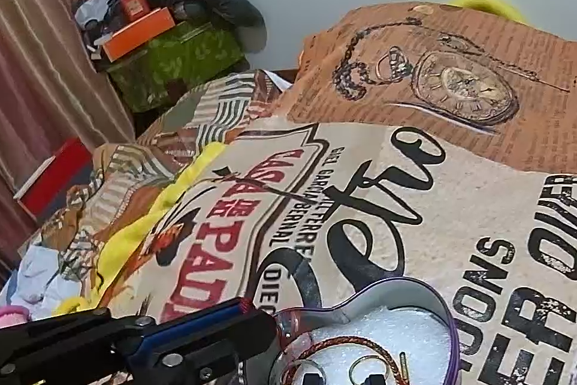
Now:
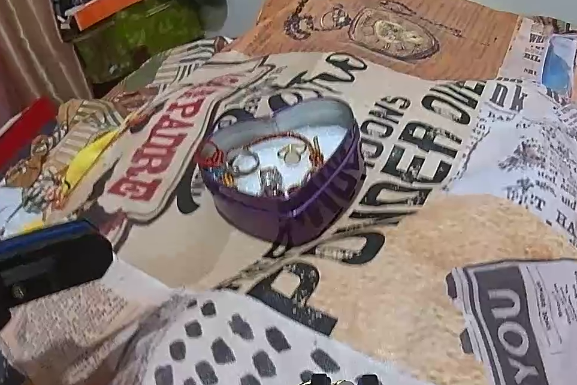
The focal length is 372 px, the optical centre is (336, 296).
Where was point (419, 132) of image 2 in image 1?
[528, 308]
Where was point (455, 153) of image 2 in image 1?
[570, 343]
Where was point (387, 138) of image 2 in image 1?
[488, 321]
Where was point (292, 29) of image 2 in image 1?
[343, 82]
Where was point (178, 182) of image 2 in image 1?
hidden
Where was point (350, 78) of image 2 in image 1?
[427, 179]
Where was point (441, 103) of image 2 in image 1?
[550, 243]
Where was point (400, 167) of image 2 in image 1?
[503, 369]
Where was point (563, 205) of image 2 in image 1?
out of view
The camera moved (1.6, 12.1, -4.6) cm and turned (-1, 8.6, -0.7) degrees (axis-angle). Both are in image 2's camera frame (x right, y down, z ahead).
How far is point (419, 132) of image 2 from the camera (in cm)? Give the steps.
Match in image 1: (528, 308)
Lens distortion: too large to triangulate
Depth by eye ≈ 24.1 cm
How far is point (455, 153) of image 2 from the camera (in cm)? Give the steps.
Match in image 1: (570, 343)
Lens distortion: too large to triangulate
Depth by eye ≈ 23.1 cm
